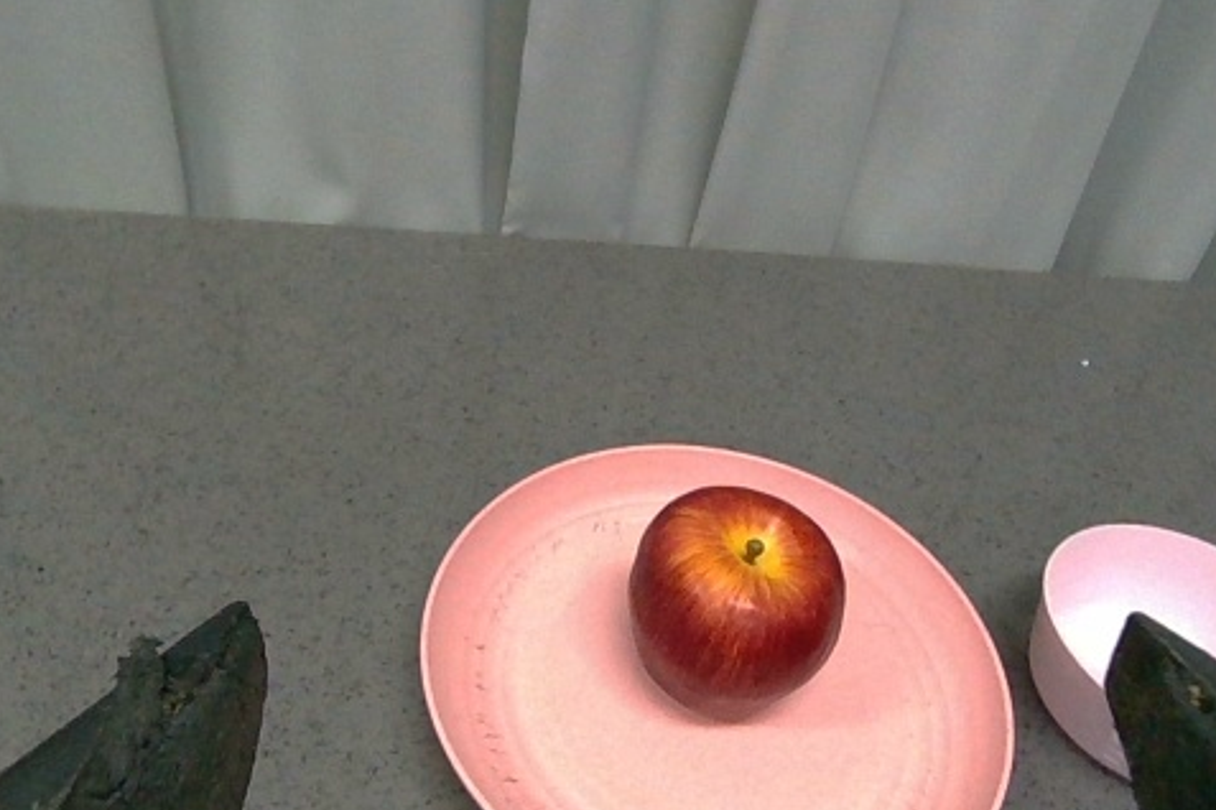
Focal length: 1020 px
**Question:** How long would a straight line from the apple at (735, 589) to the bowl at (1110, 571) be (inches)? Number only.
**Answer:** 8.1

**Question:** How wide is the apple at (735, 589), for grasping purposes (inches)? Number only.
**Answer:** 3.0

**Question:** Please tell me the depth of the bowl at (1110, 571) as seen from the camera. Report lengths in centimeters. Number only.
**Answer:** 44.7

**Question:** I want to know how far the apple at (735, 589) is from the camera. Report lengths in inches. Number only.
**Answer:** 13.8

